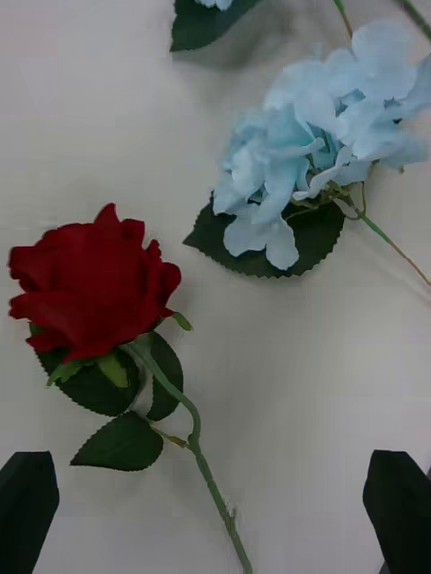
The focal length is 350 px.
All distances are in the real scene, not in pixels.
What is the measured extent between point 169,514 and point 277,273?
171 millimetres

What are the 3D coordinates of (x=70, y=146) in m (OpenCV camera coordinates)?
(-0.088, -0.087, 0.216)

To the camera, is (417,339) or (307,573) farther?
(417,339)

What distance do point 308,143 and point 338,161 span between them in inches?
0.82

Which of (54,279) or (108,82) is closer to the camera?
(54,279)

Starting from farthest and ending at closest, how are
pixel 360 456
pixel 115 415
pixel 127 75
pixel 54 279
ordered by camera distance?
1. pixel 360 456
2. pixel 127 75
3. pixel 115 415
4. pixel 54 279

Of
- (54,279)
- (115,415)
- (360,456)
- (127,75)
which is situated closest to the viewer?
(54,279)

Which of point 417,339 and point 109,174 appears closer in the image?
point 109,174

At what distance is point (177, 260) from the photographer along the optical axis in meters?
0.237

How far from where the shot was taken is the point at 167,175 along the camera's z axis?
9.39 inches

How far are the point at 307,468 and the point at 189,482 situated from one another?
0.095 meters

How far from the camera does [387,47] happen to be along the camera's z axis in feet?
0.652

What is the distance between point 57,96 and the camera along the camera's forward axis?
0.705 feet

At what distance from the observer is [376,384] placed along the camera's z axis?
0.973 ft

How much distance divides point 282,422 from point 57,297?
187mm

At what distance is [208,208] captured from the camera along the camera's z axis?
247 millimetres

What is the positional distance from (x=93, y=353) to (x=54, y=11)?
0.710 ft

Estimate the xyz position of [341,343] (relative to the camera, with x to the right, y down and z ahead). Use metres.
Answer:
(0.104, 0.045, 0.285)

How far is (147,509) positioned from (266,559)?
0.099m

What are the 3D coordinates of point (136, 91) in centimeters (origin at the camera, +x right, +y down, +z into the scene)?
(-5.2, -13.2, 23.4)

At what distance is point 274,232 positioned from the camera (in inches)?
8.54

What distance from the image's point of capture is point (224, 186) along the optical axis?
24.2 centimetres

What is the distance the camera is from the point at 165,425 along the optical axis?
22.6cm
